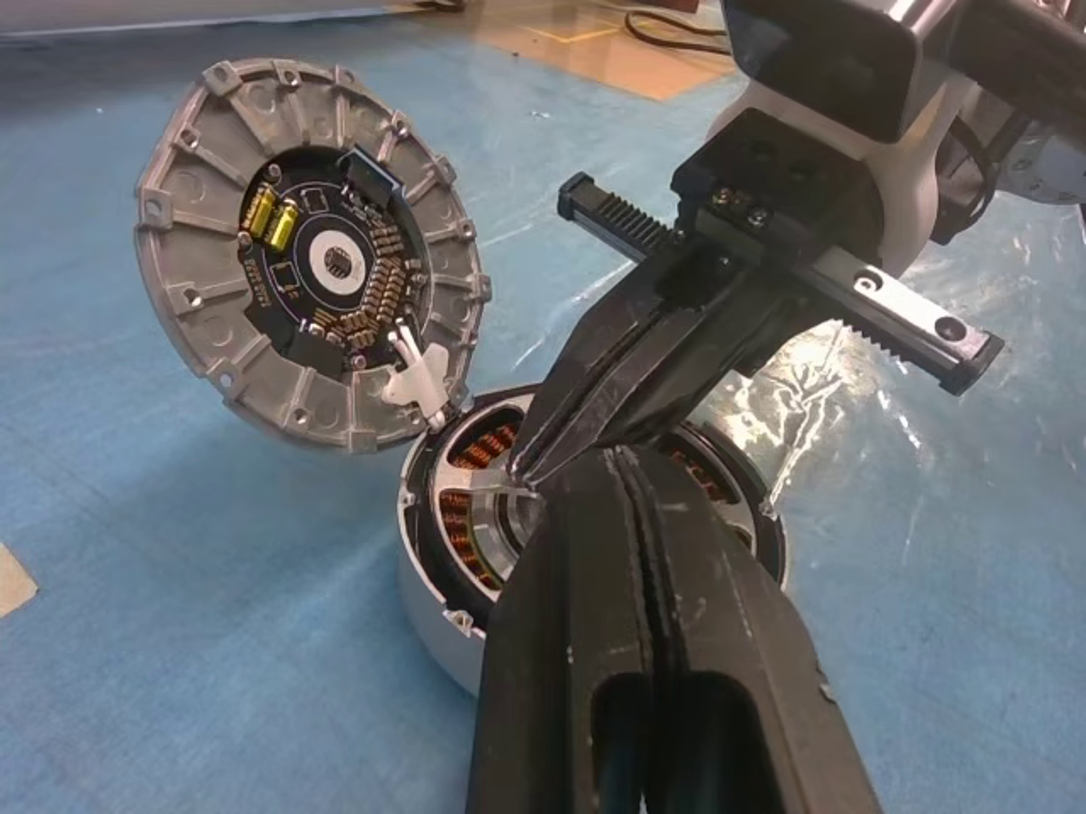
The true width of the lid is 9 cm.
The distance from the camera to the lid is 15 cm.
